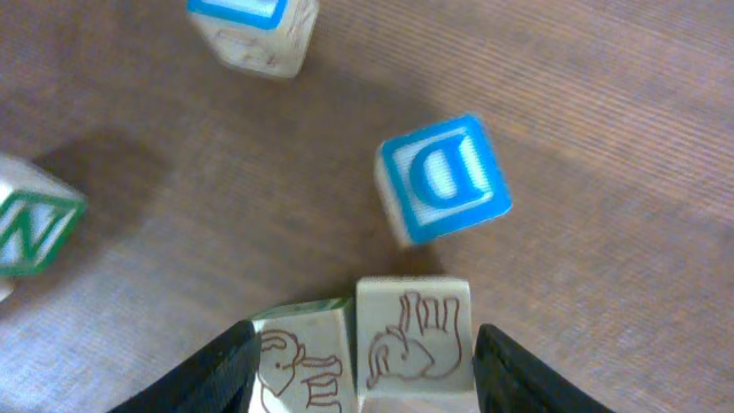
Is it wrong to say that the blue-faced block at (444,193) sits left of the green-lettered block at (41,204) from the camera's point of view?
yes
A stop to keep the green-lettered block at (41,204) from being dragged toward the gripper should go on which side of the green-lettered block at (41,204), left or right, in the camera's view?
right
